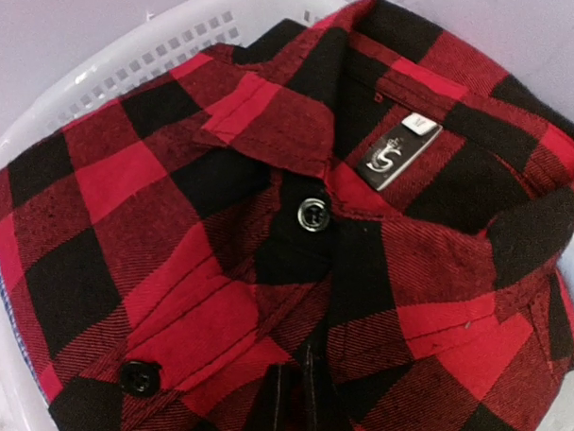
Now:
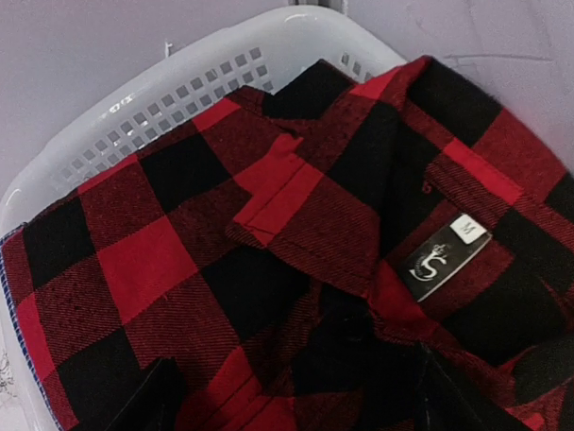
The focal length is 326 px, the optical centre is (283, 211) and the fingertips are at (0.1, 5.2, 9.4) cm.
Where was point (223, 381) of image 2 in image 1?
[181, 257]
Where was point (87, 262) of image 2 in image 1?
[65, 180]
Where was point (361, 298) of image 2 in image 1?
[317, 178]
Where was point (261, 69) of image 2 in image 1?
[232, 31]
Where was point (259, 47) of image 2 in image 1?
[230, 11]
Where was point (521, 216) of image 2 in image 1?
[468, 107]
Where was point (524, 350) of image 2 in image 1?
[494, 216]
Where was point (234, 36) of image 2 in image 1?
[207, 1]
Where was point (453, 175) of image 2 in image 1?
[402, 83]
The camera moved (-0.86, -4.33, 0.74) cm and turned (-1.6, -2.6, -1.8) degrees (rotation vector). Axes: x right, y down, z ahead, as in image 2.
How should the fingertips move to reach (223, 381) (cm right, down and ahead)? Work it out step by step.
Match in image 1: (181, 257)
Lens distortion: too large to triangulate
Depth ≈ 9.3 cm
Right of the camera ≈ -1.9 cm
Down from the camera ≈ 5.4 cm
From the fingertips = (right, down, depth) - fingertips = (-1.9, 5.4, 9.3) - (0.1, 5.2, 9.4) = (-2.0, 0.2, -0.1) cm
If I closed now, would that point be between the fingertips? maybe
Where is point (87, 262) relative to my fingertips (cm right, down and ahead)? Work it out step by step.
Match in image 1: (65, 180)
Lens distortion: too large to triangulate
Depth ≈ 12.3 cm
Right of the camera ≈ -8.6 cm
Down from the camera ≈ 2.2 cm
From the fingertips = (right, down, depth) - fingertips = (-8.6, 2.2, 12.3) - (0.1, 5.2, 9.4) = (-8.7, -3.0, 2.9) cm
If I closed now, would that point be between the fingertips? no
